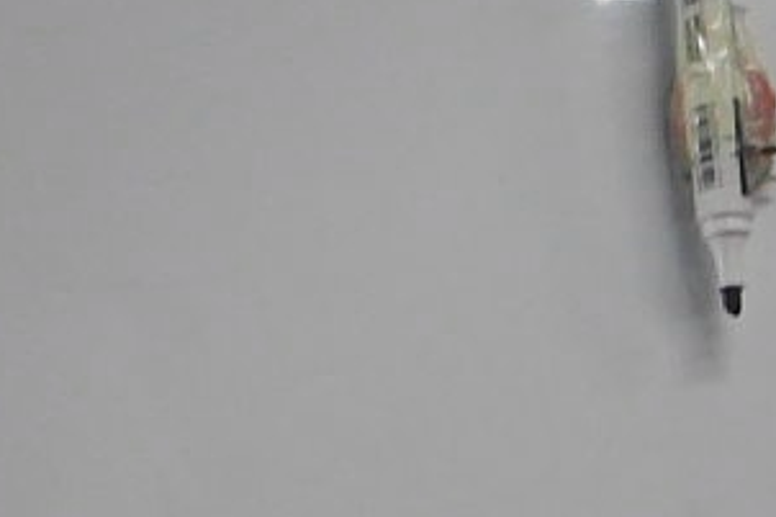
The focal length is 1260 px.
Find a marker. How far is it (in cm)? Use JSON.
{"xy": [723, 104], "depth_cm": 33.4}
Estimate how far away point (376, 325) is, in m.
0.348
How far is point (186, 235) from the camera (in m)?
0.356
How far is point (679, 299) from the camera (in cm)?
34.6
